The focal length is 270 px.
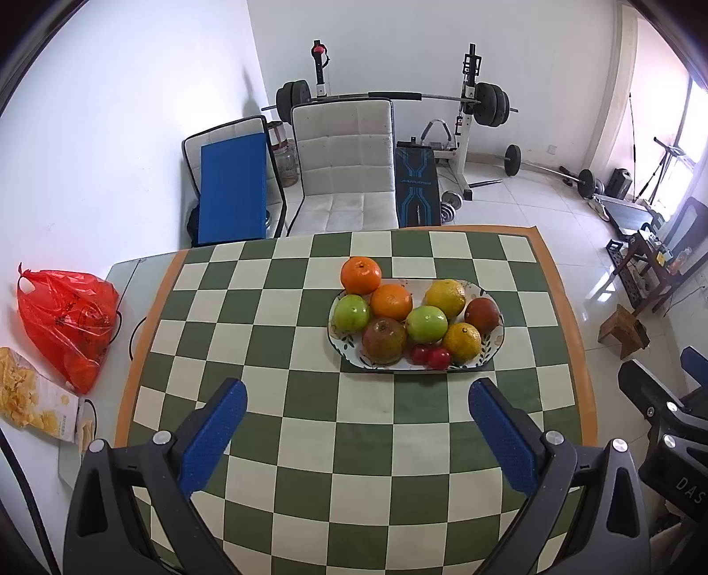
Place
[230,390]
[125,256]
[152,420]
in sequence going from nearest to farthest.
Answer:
[230,390]
[152,420]
[125,256]

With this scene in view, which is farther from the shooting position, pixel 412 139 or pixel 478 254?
pixel 412 139

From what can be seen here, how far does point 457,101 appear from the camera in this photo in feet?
5.001

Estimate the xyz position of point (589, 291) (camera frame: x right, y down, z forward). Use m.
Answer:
(1.437, -0.053, 1.212)

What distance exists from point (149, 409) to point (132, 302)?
0.960 feet

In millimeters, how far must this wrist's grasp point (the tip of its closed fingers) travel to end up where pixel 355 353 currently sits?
258

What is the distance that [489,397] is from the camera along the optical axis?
0.089m

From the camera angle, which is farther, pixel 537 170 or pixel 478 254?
pixel 537 170

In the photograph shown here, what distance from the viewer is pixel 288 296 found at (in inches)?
18.34

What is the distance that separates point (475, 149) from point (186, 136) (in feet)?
7.012

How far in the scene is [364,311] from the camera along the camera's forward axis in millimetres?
382

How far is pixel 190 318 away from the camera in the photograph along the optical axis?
455 mm

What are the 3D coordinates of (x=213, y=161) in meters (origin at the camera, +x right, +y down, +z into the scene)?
(-0.566, -0.548, 0.864)

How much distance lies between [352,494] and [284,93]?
6.002 ft

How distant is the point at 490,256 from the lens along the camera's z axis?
0.484m

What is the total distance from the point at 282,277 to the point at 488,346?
0.373 m

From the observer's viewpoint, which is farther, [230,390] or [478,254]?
[478,254]

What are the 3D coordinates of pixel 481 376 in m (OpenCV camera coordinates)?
(0.186, 0.113, 0.362)

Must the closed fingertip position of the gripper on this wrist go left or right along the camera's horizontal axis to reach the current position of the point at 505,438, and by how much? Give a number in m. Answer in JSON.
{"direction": "right", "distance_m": 0.050}

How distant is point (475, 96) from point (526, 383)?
70.97 inches

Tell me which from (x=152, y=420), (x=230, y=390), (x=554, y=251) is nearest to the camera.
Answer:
(x=230, y=390)

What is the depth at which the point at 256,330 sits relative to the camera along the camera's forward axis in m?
0.433

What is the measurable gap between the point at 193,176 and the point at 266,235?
0.487 meters

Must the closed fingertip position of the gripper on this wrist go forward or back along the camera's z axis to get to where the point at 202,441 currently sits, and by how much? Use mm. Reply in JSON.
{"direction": "back", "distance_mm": 63}

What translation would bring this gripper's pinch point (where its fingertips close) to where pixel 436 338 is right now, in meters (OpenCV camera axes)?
(0.107, 0.016, 0.219)

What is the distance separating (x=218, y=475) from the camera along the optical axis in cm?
30.1

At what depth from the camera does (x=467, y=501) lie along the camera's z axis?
266mm
